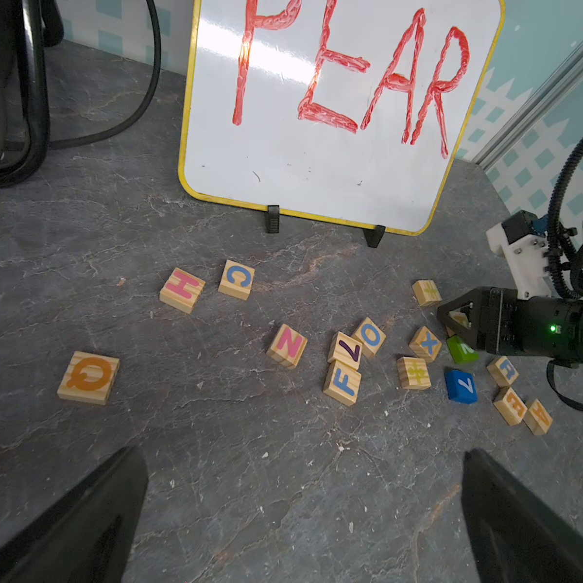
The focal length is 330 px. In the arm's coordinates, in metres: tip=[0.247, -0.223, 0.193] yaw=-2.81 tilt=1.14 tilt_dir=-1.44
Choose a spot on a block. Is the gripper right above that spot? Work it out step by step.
Block: pixel (538, 416)
Spot straight below the gripper: (195, 506)
Gap right in the image ≈ 0.395 m
Gap up in the image ≈ 0.096 m
Image right, in the arm's axes = (cos(yaw), sin(yaw)) = (cos(-2.81), sin(-2.81)) = (-0.946, -0.326)
Image up, in the arm's axes = (-sin(yaw), cos(yaw)) = (0.326, -0.946)
Move = gap right · image right + gap up · image up = 0.395 · (-0.946, -0.326) + 0.096 · (0.326, -0.946) = (-0.342, -0.220) m
New position = tip + move = (0.247, -0.223) + (-0.342, -0.220) = (-0.095, -0.443) m
Length of the move = √((-0.342)² + (-0.220)²) = 0.407 m
Lined up (within 0.02 m)? 0.407 ≥ 0.02, so no
